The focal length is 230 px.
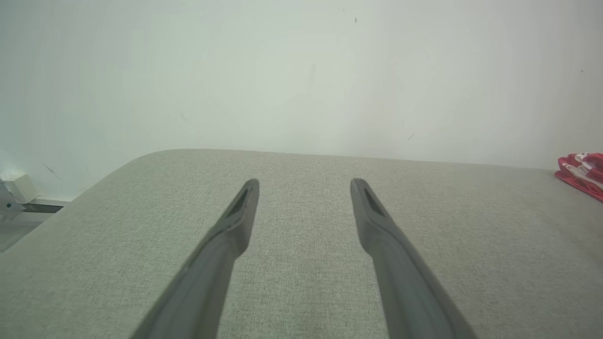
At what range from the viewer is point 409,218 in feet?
0.92

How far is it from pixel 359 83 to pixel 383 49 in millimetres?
87

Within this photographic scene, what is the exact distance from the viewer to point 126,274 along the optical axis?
0.20 meters

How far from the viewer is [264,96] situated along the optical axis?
1.832ft

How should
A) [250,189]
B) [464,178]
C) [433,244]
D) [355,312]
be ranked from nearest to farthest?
[250,189] → [355,312] → [433,244] → [464,178]

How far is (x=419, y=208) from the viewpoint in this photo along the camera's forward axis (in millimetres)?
299

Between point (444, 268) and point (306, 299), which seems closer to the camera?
point (306, 299)

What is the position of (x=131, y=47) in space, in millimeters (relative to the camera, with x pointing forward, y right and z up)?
(506, -397, 311)

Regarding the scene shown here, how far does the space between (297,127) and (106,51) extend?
488mm

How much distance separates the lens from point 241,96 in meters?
0.56

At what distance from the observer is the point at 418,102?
560 millimetres

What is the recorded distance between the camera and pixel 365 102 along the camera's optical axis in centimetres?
56.3

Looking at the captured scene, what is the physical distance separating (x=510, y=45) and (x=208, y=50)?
0.69 m

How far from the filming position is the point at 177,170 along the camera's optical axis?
1.244 ft

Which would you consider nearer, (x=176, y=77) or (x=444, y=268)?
(x=444, y=268)

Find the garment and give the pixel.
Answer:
(582, 170)

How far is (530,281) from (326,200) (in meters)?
0.23

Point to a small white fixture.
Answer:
[25, 188]

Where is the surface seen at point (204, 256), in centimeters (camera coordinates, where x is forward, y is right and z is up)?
(6.8, -2.9, -2.3)
